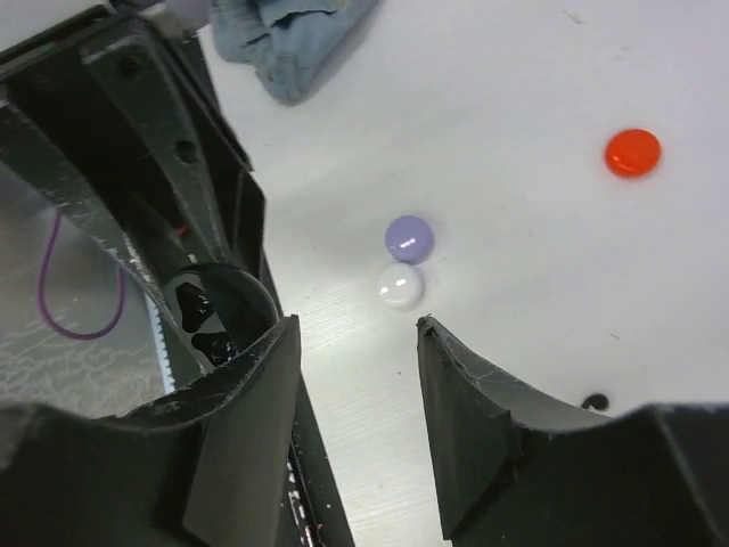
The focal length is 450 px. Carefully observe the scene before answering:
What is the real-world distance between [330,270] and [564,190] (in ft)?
0.85

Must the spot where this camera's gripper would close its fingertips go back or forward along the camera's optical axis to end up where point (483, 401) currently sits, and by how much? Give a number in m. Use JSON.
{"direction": "back", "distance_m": 0.071}

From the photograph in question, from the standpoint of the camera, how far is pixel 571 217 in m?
0.45

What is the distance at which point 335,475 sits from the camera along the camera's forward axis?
45.3 centimetres

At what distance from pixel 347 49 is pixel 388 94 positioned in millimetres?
90

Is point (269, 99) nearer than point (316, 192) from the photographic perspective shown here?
No

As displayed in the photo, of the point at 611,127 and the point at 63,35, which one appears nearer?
the point at 63,35

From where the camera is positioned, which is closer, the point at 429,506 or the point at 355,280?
the point at 429,506

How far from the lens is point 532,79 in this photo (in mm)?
489

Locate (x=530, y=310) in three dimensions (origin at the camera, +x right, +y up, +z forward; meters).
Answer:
(0.164, -0.035, 0.438)

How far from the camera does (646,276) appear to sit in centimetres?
41.7

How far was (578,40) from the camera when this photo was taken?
0.48 m

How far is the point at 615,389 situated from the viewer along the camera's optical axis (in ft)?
1.32

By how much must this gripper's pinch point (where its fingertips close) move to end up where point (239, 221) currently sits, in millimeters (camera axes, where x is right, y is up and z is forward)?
(-56, 41, 55)

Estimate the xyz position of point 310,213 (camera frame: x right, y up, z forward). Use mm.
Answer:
(-63, 72, 525)

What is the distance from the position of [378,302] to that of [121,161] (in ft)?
1.07

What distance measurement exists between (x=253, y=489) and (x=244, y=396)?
0.02 meters

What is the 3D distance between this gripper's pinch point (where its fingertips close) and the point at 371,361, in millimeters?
327

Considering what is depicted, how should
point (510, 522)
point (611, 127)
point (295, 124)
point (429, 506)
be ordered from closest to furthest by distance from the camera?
point (510, 522) → point (429, 506) → point (611, 127) → point (295, 124)

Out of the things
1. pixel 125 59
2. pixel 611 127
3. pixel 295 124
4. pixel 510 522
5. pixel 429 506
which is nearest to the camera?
pixel 510 522

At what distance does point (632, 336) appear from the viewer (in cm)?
40.9

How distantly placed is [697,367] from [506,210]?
0.731 ft

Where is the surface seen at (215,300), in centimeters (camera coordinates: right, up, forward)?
(-5.4, -0.9, 16.0)

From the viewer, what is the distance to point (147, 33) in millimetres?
146

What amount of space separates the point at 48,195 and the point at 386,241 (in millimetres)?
341

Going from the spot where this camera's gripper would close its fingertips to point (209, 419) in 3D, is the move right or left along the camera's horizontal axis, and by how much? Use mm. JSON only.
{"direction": "left", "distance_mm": 21}

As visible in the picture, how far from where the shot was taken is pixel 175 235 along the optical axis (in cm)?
21.4
